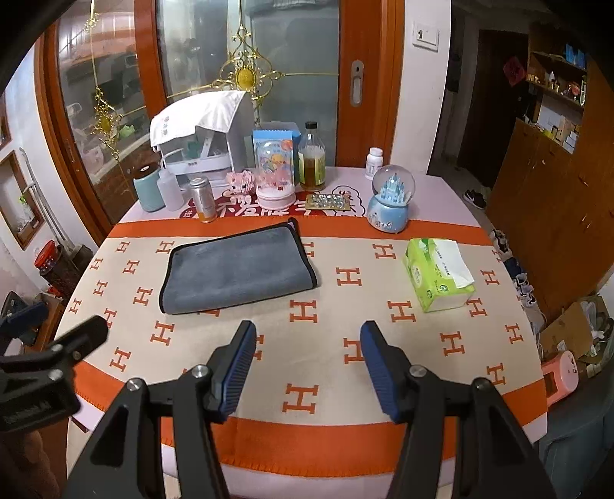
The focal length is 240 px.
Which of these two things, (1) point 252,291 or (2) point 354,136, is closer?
(1) point 252,291

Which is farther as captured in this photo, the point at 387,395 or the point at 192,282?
the point at 192,282

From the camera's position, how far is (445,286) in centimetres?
35.4

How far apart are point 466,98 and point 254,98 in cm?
330.3

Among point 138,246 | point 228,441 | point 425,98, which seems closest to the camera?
point 228,441

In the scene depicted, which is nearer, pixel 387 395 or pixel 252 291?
pixel 387 395

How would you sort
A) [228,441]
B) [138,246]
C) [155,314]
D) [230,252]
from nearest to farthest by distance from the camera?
[228,441], [155,314], [230,252], [138,246]

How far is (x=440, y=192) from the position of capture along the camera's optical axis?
26.68 inches

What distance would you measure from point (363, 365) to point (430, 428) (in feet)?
1.00

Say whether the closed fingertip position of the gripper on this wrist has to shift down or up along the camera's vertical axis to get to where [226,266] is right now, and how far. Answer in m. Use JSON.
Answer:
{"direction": "up", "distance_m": 0.030}

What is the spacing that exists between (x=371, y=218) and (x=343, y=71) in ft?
1.62

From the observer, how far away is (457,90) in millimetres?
2002

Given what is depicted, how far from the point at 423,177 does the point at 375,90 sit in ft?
1.18

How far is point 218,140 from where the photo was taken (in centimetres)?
58.1

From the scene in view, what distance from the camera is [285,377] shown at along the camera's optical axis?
0.32m

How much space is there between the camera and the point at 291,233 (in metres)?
0.50

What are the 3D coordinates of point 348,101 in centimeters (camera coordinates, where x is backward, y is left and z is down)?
(-62.1, -13.0, -52.5)

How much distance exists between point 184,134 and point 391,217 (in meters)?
0.59

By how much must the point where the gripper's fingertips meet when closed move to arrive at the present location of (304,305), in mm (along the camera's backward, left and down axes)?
(-280, 7, 36)

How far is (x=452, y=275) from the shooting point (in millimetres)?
362

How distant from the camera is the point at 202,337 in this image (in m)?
0.36

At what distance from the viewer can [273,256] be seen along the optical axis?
0.47 meters

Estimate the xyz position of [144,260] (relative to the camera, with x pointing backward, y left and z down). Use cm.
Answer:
(-48.6, 41.1, -0.8)

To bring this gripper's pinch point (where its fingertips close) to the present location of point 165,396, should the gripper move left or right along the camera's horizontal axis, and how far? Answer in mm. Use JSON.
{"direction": "left", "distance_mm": 54}

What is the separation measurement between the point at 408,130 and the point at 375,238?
0.46 m

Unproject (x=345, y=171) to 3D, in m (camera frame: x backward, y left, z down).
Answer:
(-0.750, -0.127, -0.314)

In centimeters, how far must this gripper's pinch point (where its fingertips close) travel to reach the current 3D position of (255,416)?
24.9
